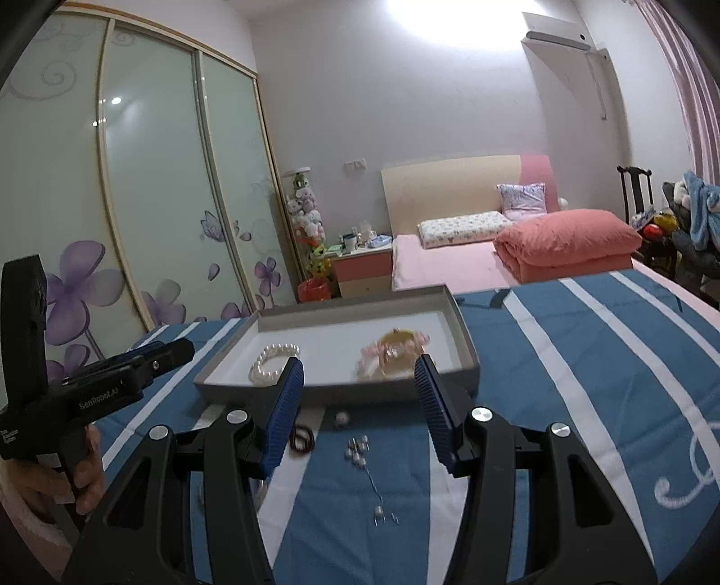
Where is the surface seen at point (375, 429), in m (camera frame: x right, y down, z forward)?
(0.015, 0.122, 0.227)

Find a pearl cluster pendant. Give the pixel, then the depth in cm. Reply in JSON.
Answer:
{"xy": [357, 452], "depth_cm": 20.5}

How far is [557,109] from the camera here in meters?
1.561

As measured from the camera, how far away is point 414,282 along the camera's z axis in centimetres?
132.2

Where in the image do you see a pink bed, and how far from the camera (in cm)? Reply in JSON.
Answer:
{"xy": [450, 264], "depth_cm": 143.2}

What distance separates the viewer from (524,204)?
1.785 meters

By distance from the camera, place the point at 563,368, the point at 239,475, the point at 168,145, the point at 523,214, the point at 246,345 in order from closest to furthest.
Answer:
the point at 239,475 < the point at 563,368 < the point at 246,345 < the point at 168,145 < the point at 523,214

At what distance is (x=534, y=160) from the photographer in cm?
175.8

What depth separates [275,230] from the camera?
6.955ft

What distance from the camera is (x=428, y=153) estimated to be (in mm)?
1961

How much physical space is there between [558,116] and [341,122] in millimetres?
1934

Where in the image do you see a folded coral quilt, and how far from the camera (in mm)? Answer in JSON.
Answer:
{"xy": [566, 245], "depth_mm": 899}

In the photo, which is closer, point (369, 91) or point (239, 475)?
point (239, 475)

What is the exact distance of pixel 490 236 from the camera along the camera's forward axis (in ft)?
5.390

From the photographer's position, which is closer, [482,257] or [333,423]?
[333,423]

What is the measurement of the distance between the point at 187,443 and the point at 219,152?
185.9 centimetres

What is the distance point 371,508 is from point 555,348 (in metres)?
0.254

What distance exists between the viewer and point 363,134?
1.981 m

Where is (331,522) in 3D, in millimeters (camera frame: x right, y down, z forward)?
(-20, 162, 146)

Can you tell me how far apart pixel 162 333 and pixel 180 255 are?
2.468ft

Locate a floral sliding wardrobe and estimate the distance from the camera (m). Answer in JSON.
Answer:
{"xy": [149, 189], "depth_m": 0.933}

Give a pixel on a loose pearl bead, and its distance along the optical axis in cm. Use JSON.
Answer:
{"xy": [342, 419], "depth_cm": 23.6}
